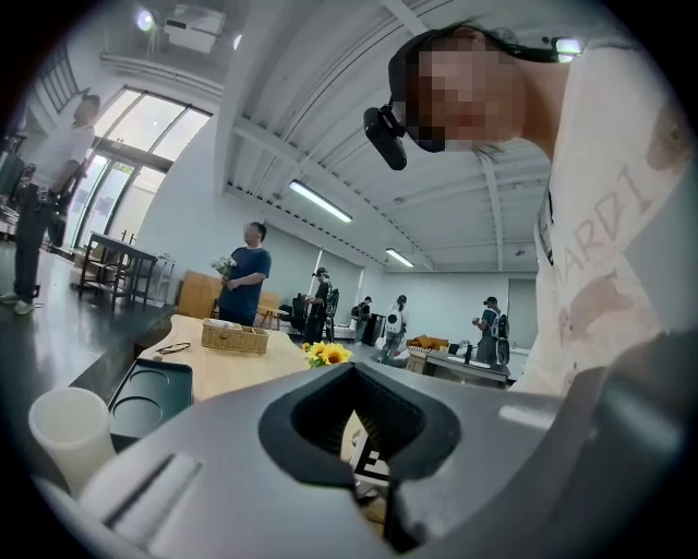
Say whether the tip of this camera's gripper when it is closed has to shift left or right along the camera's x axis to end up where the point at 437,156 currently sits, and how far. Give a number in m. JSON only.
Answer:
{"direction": "right", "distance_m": 1.008}

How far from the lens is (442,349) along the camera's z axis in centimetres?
378.6

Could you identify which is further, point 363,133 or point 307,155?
point 307,155

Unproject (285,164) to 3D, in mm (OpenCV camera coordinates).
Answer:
(-1009, -1800, 2138)

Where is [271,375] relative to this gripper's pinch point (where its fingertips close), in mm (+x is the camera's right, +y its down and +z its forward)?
(-306, 301, 423)

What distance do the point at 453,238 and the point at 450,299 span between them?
186.8 centimetres

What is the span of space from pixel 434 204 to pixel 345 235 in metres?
2.484

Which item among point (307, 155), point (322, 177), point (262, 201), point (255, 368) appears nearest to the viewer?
point (255, 368)

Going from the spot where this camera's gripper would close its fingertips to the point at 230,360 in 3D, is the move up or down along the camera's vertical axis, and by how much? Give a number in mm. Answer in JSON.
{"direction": "down", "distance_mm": 261}

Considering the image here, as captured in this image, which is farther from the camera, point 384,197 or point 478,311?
point 478,311

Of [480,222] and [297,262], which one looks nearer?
[480,222]

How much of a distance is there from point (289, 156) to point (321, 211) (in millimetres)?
1613

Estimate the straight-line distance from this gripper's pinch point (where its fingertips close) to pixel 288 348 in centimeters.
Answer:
92.8

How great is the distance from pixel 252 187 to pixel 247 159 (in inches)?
32.60

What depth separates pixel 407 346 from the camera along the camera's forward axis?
421.0 centimetres

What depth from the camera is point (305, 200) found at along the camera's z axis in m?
3.038

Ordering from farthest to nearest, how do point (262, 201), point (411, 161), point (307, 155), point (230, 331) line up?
point (262, 201) > point (307, 155) > point (411, 161) > point (230, 331)

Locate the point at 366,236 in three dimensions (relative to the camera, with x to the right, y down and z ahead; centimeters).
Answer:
(41.9, -112.4, 408.3)

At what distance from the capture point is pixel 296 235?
12.855 ft

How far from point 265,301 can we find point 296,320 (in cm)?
81.3

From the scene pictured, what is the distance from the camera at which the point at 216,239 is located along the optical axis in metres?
2.786

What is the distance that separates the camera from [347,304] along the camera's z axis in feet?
16.610

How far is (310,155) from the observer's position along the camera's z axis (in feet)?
5.556

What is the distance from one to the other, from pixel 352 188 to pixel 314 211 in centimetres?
126.0

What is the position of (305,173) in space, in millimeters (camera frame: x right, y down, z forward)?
(-626, -1513, 2032)

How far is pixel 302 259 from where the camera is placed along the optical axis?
13.713 ft

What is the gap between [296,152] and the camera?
1.794 m
